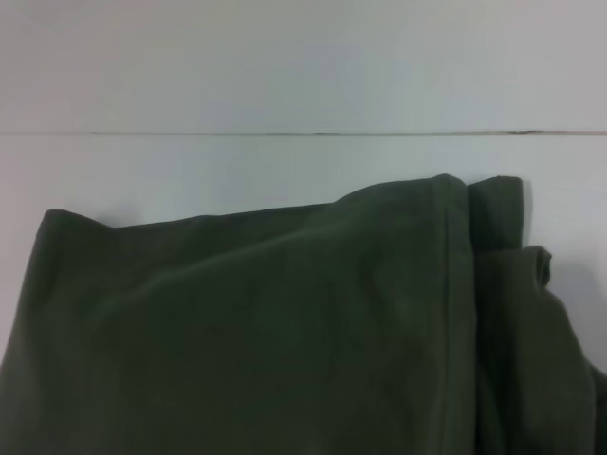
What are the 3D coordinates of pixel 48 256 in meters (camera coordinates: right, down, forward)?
(-0.148, 0.015, 0.330)

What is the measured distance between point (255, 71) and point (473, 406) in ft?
0.876

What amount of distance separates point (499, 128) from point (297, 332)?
0.504 feet

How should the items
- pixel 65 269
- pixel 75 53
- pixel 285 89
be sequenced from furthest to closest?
pixel 75 53
pixel 285 89
pixel 65 269

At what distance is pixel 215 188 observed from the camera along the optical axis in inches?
13.77

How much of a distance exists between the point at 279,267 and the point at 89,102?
0.245m

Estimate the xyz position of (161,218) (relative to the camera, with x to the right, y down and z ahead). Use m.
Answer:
(-0.089, -0.007, 0.350)

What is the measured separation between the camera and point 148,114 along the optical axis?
409 mm

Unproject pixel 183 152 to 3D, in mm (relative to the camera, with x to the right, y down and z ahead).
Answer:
(-82, -51, 376)

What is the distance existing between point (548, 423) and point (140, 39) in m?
0.402

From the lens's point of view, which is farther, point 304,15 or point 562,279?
point 304,15

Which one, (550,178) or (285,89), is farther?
(285,89)

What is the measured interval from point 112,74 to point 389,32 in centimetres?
21.7

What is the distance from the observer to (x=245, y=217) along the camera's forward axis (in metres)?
0.326

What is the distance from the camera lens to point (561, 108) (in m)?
0.303

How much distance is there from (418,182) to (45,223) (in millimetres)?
219

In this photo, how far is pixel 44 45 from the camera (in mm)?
507

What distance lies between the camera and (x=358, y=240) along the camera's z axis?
0.277 metres

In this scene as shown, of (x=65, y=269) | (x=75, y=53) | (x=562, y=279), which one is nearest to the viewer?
(x=562, y=279)

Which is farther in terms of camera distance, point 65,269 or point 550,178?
point 65,269

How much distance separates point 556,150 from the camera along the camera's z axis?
0.953 ft

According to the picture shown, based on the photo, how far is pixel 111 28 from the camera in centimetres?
48.6

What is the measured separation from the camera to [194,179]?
0.359m
